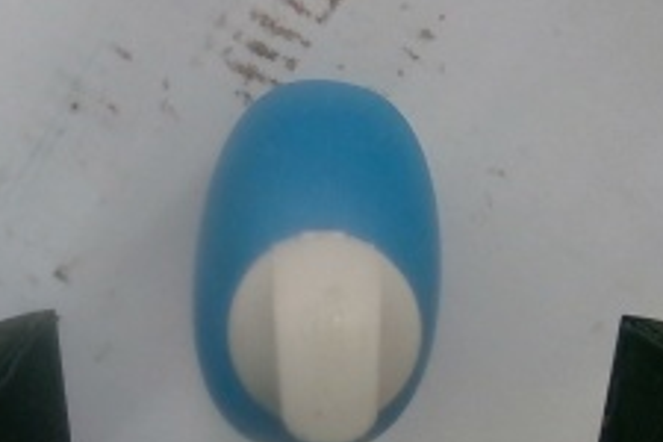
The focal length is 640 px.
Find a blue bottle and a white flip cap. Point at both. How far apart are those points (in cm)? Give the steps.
Blue bottle: pixel (316, 272), depth: about 10.3 cm
White flip cap: pixel (325, 310), depth: about 9.9 cm
Gap in the image plane: about 0.6 cm
Depth gap = 10.3 - 9.9 = 0.4 cm
Straight-line distance = sqrt(gap in the image plane^2 + depth gap^2) = sqrt(0.6^2 + 0.4^2) = 0.7 cm
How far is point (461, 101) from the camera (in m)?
0.282
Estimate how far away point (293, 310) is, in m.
0.100
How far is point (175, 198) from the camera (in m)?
0.290
